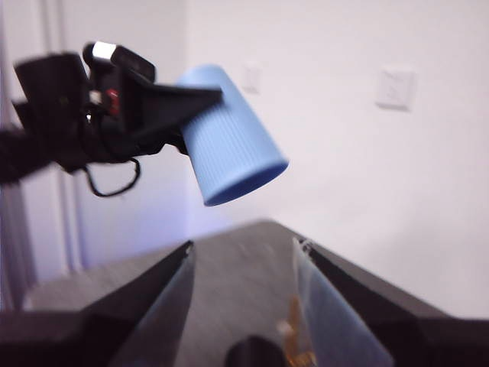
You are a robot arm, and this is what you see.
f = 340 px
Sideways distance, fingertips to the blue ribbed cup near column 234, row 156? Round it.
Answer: 1 centimetre left
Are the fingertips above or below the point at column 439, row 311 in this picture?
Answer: above
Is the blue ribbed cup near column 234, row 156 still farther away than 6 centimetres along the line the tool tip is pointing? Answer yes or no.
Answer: yes
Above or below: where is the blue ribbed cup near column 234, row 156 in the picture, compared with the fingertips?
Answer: above
